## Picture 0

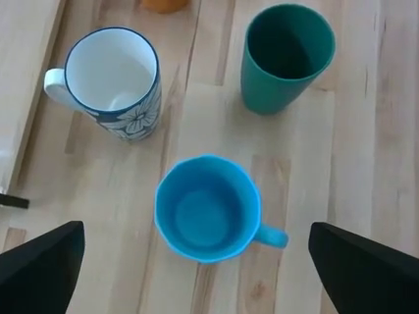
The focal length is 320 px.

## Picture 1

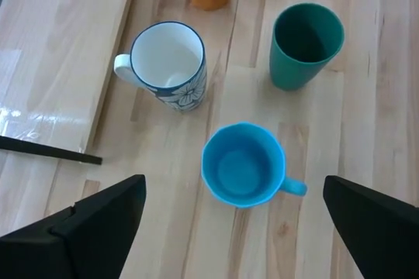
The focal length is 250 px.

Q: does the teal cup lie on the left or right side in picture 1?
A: right
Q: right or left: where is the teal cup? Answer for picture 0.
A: right
